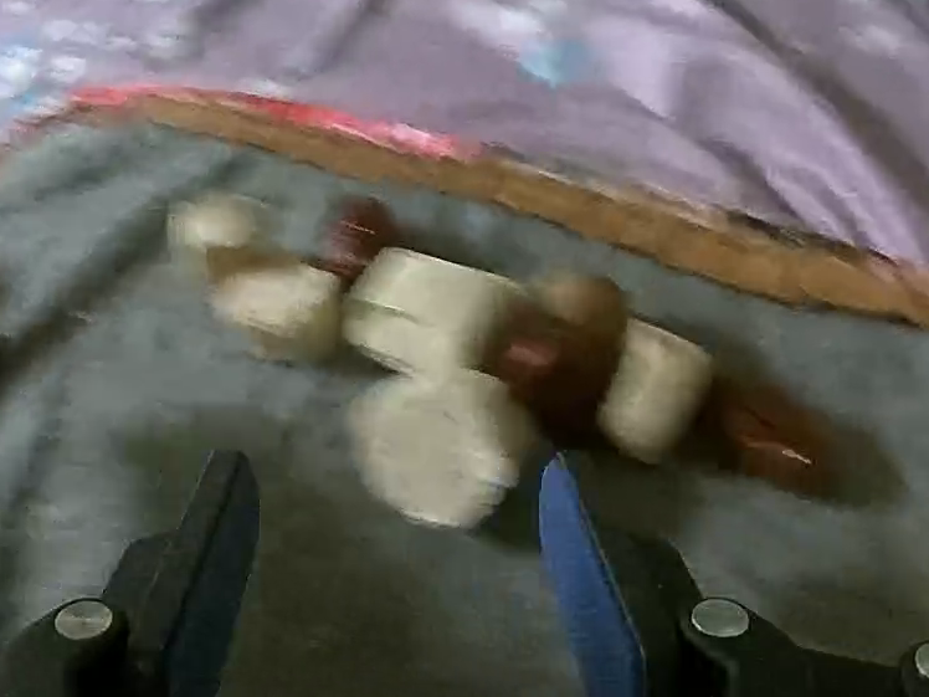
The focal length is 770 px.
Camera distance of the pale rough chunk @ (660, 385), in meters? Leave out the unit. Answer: 0.141
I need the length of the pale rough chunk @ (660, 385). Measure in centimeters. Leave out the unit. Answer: 2.6
